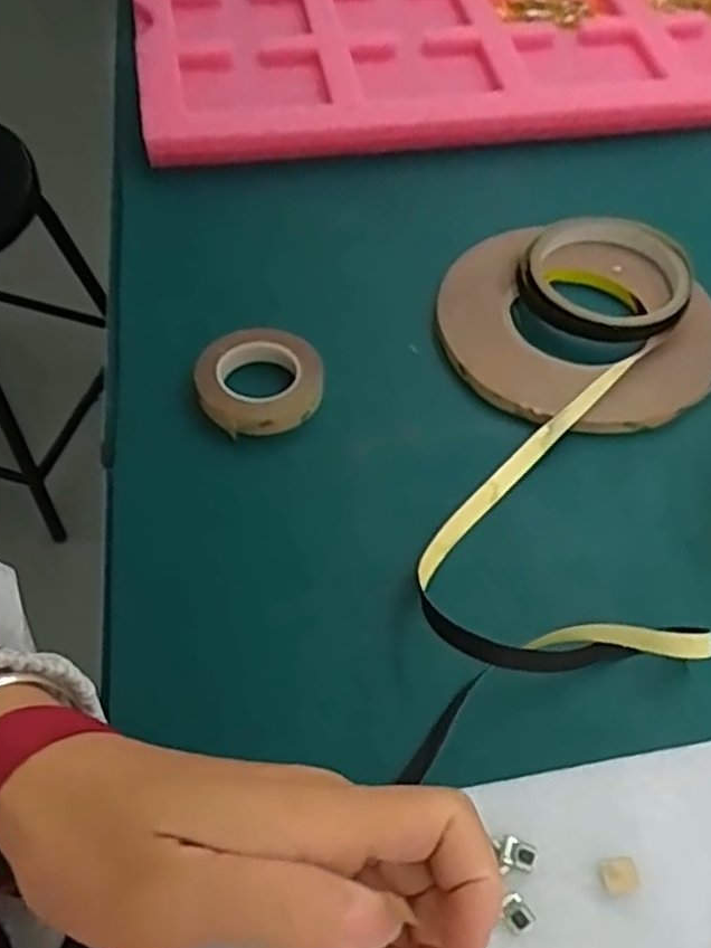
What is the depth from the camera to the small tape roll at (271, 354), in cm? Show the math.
Opposite edges: (193, 382), (324, 382)
Actual span parallel to the image plane: about 6.8 cm
Apparent span = 324 - 193 = 131 px
Focal length: about 800 px
Distance from the camera = focal length * actual span / apparent span = 800 * 6.8 / 131 = 41.5 cm
